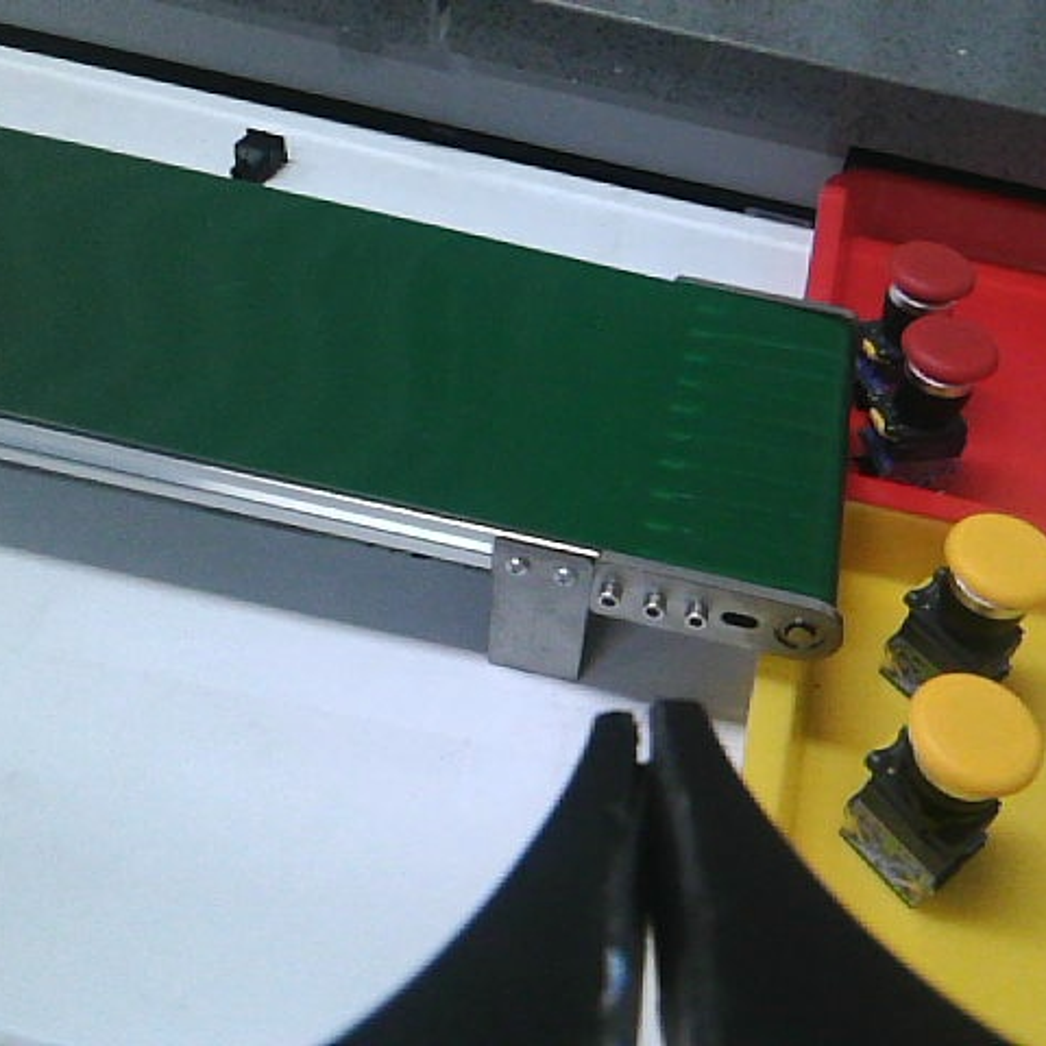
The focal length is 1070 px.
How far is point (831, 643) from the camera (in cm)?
34.0
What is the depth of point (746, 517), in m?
0.355
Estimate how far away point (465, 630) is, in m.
0.394
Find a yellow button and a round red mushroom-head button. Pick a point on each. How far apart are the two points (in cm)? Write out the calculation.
Yellow button: at (977, 739), depth ≈ 29.7 cm
Round red mushroom-head button: at (927, 271), depth ≈ 45.0 cm
Gap in the image plane ≈ 16.4 cm
Depth gap = 45.0 - 29.7 = 15.3 cm
Total distance = √(gap in the image plane² + depth gap²) = √(16.4² + 15.3²) = 22.4 cm
